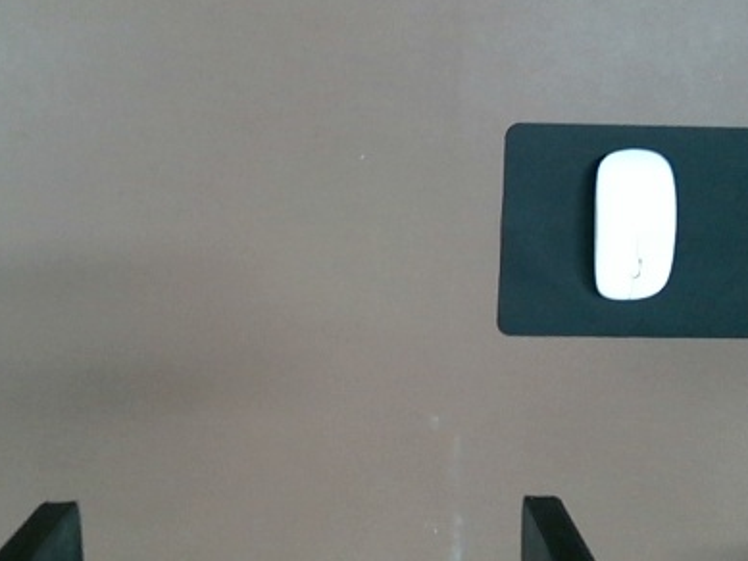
tcp to the white mouse along the approach axis, how far
Give it in centimetres.
Answer: 38.5 centimeters
Quick one: in the hand's frame, is the white mouse up or down from the tool line, and how far? Give it in centimetres.
Answer: up by 5.9 centimeters
How far do I shift left or right to line up with the white mouse? Give it in centimetres.
Answer: right by 21.6 centimeters
